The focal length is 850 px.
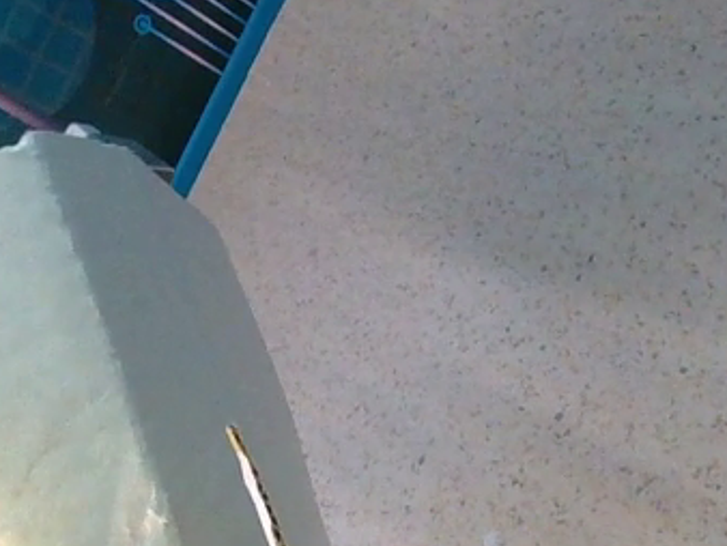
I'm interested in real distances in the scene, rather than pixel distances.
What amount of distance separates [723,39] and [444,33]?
20.5 centimetres

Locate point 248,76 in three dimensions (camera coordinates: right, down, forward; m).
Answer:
(-0.108, -0.183, 0.785)

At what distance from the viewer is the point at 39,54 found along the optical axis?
727 millimetres

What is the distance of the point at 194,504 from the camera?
100mm

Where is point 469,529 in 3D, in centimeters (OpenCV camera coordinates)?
(5.4, 13.2, 43.9)

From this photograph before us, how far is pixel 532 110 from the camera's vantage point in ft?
1.71

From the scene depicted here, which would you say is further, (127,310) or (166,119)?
(166,119)

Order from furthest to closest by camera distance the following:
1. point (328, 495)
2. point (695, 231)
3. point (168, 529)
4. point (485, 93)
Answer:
point (485, 93)
point (328, 495)
point (695, 231)
point (168, 529)

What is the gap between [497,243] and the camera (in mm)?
500

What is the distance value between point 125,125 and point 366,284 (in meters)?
0.36

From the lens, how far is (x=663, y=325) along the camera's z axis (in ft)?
1.35

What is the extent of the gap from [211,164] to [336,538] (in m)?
0.39

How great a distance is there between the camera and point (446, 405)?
0.48 meters

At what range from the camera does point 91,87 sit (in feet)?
2.50

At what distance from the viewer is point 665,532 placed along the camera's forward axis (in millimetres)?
374

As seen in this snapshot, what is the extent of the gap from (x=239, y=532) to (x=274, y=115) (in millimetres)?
636

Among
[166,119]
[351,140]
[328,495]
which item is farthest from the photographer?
[166,119]

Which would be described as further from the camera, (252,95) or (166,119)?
(166,119)

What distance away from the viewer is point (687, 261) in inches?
16.43

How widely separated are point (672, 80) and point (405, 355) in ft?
0.68

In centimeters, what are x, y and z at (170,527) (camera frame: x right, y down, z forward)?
(-2.1, 2.8, 9.1)

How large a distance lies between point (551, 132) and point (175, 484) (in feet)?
1.45

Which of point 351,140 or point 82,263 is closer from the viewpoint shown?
point 82,263
